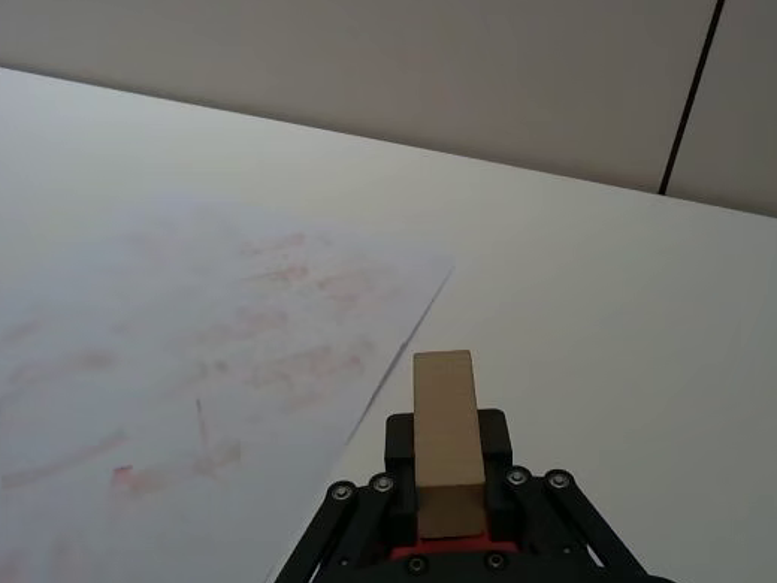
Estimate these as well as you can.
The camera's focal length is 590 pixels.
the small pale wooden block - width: 18 mm
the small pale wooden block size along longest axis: 53 mm
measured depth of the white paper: 295 mm
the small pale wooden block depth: 159 mm
